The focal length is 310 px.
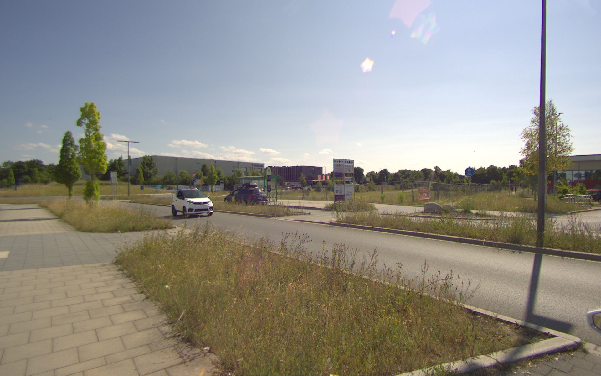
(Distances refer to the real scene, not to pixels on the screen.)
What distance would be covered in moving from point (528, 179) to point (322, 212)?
2714 cm

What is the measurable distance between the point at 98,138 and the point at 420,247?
18.1m

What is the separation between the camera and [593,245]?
264 inches

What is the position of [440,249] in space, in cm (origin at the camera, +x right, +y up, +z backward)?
(320, -131, -716)

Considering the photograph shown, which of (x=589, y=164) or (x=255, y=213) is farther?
(x=589, y=164)

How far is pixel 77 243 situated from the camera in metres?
8.31

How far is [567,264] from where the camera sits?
568cm

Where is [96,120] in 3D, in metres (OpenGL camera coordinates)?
(-11.55, 3.77, -17.29)

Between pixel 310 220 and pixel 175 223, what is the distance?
5721 millimetres

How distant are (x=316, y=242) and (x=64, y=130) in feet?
87.5

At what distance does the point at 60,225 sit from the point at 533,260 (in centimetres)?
1500

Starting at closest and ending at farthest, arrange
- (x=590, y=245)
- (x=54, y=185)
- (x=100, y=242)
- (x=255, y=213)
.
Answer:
(x=590, y=245) < (x=100, y=242) < (x=255, y=213) < (x=54, y=185)

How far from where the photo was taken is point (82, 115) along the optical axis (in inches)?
658

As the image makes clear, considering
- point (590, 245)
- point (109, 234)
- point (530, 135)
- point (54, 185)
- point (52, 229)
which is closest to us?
point (590, 245)

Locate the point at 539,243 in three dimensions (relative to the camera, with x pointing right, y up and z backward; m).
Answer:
(5.54, -1.19, -7.21)

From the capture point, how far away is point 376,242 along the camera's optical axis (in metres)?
8.32

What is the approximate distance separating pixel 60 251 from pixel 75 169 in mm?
22623

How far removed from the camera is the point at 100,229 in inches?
425

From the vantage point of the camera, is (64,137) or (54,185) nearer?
(64,137)

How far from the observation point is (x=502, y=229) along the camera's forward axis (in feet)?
26.6

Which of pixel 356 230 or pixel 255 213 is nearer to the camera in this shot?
pixel 356 230

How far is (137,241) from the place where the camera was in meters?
7.27

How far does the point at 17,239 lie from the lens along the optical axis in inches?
339
